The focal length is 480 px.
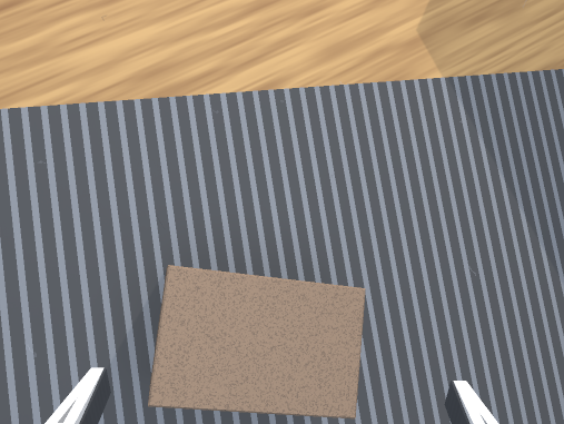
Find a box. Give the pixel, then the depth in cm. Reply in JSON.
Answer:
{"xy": [257, 345], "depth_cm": 21.3}

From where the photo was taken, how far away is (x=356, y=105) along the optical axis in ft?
0.97

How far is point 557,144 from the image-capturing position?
1.085 ft

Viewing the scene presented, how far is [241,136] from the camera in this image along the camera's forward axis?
276mm

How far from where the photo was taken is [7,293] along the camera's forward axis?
0.772ft

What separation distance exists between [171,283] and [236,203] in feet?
0.25

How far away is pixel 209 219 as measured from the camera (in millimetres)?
265

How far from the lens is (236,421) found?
0.25 meters

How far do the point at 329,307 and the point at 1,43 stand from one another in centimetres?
22.0

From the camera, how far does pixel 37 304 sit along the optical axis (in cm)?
23.8

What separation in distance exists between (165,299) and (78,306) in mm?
66

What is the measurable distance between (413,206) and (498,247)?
0.06m

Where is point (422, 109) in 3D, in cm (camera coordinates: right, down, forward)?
(8.9, -6.5, 30.8)

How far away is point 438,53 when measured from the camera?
319mm

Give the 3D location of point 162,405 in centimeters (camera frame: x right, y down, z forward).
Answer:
(-5.0, 8.2, 20.0)
